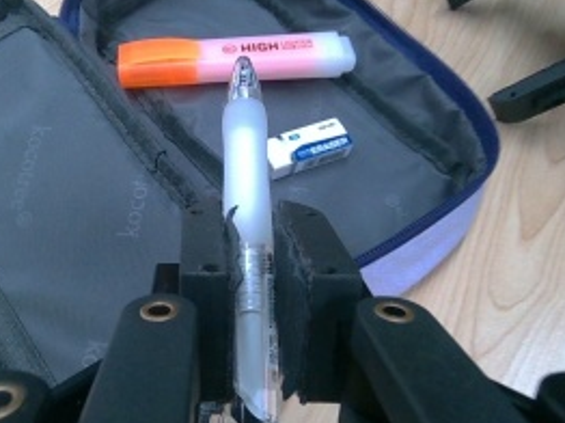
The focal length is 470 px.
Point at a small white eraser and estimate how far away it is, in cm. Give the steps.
Location: (315, 145)
Edges: (302, 127), (314, 166)
Size in the image = sqrt((314 - 302)**2 + (166 - 127)**2) = 41 px
Physical size ~ 2.0 cm
Depth = focal length * physical size / size in the image = 470 * 2.0 / 41 = 22.9 cm
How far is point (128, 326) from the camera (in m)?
0.072
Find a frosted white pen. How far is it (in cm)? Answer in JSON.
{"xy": [246, 182], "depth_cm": 11.2}
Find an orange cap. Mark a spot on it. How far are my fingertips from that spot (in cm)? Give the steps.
Where the fingertips would meet: pixel (261, 256), depth ~ 11.2 cm
Orange cap: pixel (158, 61), depth ~ 23.2 cm
Forward = object depth - fingertip depth = 23.2 - 11.2 = 12.0 cm
Right of the fingertips ~ -4.0 cm
Down from the fingertips ~ -9.5 cm
Total distance = sqrt(forward**2 + right**2 + down**2) = sqrt(12.0**2 + (-4.0)**2 + (-9.5)**2) = 15.8 cm
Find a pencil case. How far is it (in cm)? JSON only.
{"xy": [46, 167], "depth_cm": 19.3}
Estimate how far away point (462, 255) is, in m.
0.220
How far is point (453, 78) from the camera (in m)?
0.226
